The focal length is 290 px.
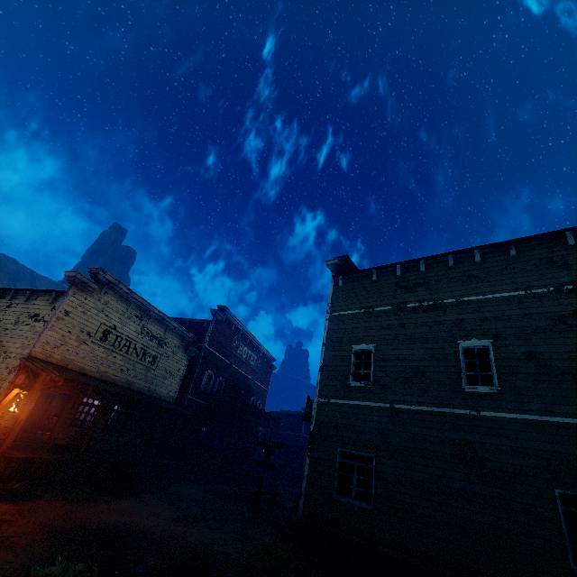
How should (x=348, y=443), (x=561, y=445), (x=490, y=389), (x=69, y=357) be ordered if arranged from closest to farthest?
(x=561, y=445)
(x=490, y=389)
(x=348, y=443)
(x=69, y=357)

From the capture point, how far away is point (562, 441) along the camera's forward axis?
7.55m

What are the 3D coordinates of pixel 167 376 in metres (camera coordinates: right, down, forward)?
(-8.12, 5.88, 19.31)

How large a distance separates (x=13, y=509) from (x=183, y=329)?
41.1ft

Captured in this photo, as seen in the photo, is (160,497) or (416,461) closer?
(416,461)

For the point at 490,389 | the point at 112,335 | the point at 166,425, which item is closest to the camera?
the point at 490,389

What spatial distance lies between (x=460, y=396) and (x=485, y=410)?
742 mm

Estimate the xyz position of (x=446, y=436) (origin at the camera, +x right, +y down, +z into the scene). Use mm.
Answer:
(4940, 4631, 9008)

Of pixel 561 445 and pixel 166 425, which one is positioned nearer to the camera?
pixel 561 445

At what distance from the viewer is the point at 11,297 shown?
46.0 feet

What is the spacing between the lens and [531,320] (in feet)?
30.3

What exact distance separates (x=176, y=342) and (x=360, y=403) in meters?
13.9

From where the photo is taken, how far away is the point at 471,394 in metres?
9.20

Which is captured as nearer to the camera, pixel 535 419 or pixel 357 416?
pixel 535 419

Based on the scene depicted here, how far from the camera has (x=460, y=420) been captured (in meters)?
9.02

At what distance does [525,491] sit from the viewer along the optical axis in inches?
295

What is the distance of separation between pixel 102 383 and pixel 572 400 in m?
17.4

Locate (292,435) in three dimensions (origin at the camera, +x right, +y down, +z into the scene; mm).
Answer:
(517, 18793, 36781)

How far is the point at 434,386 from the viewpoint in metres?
9.92

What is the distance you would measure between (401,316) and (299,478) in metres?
24.9

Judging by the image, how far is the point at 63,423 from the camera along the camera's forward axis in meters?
13.1

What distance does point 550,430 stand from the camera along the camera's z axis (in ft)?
25.5

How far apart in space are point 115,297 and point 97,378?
4.19 m
